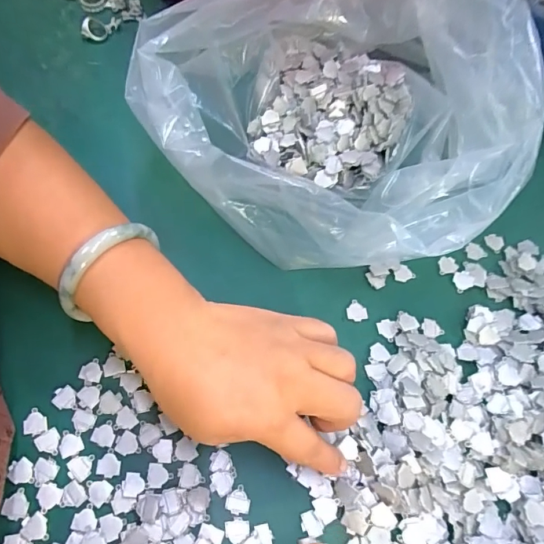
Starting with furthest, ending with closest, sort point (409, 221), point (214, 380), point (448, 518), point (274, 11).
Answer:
point (274, 11)
point (409, 221)
point (448, 518)
point (214, 380)

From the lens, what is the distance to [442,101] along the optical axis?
36.4 centimetres

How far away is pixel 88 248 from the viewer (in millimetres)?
222

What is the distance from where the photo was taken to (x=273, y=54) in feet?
1.26

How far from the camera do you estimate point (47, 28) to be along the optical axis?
395mm

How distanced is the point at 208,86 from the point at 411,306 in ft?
0.77

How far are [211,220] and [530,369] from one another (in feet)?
0.79

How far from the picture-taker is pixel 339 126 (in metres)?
0.35

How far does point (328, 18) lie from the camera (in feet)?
1.26

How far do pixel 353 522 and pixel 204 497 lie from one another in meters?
0.09

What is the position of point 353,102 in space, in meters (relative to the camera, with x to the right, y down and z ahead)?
(0.057, -0.127, 0.358)

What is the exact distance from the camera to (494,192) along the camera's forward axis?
0.31 m

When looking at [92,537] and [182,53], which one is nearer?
[92,537]

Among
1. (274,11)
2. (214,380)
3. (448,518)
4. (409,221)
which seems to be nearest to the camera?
(214,380)

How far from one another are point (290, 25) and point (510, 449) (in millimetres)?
348

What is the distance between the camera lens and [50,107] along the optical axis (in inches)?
14.39

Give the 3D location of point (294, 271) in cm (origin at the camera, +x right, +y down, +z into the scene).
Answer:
(1.3, 0.1, 33.0)

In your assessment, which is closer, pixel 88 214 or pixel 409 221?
pixel 88 214

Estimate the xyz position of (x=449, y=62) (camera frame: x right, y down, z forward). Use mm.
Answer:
(127, -153, 364)

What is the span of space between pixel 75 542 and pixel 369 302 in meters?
0.24

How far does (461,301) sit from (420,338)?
5.1 centimetres

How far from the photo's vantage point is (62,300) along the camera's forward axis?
227 millimetres

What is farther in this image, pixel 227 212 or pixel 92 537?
pixel 227 212
